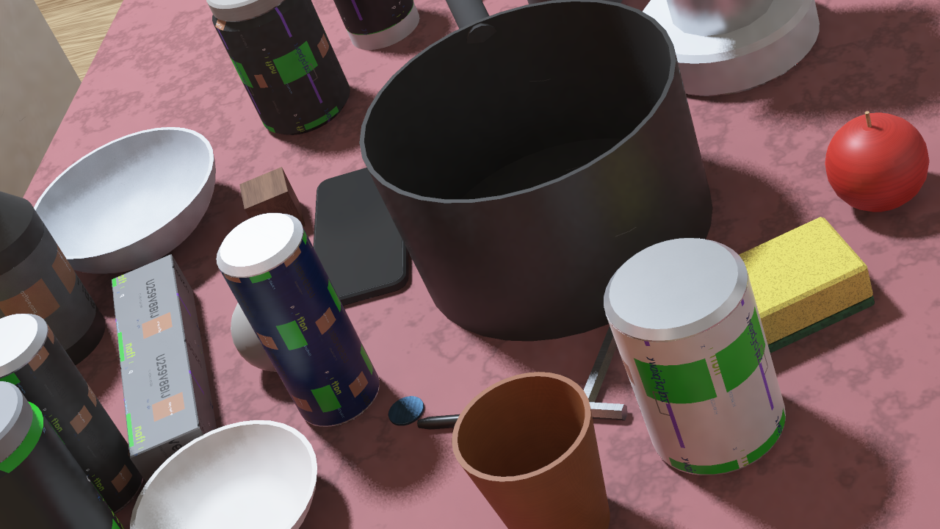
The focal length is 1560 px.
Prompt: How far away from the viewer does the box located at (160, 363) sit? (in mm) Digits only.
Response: 991

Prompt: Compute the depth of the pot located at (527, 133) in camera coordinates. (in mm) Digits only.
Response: 1078

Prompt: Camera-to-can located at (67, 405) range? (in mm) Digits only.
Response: 901

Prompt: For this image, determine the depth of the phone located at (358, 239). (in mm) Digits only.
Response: 1072

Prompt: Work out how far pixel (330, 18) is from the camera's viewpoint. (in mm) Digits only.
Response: 1337

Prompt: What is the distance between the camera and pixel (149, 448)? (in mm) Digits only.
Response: 933

